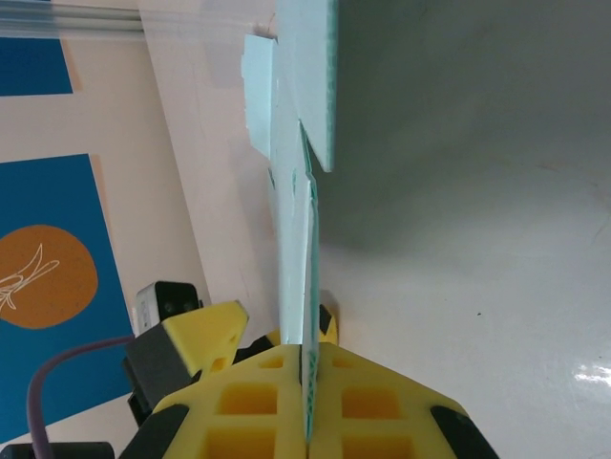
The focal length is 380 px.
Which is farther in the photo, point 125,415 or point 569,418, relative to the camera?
point 125,415

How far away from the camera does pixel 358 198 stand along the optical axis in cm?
23.4

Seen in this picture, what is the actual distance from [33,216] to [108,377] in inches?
11.24

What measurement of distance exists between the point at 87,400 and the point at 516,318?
2.159ft

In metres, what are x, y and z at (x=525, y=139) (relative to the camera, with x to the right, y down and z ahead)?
(0.083, -0.034, 0.140)

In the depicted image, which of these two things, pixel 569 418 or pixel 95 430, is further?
pixel 95 430

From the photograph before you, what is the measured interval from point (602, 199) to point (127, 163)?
696 millimetres

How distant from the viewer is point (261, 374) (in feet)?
0.244

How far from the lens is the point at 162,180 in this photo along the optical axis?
2.273 ft

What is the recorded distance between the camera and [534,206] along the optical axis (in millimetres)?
142

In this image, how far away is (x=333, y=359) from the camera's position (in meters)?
0.082

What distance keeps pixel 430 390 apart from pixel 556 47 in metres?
0.124

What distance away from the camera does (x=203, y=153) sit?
496 mm

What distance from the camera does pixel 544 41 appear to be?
0.128m

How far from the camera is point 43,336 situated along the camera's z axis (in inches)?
22.74

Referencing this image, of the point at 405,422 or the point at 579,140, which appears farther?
the point at 579,140

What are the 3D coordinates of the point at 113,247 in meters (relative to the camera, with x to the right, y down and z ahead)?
(-0.327, 0.030, 0.640)

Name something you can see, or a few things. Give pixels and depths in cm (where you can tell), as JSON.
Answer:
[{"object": "pale blue paper box", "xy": [305, 96]}, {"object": "glossy table", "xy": [477, 268], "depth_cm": 17.0}]
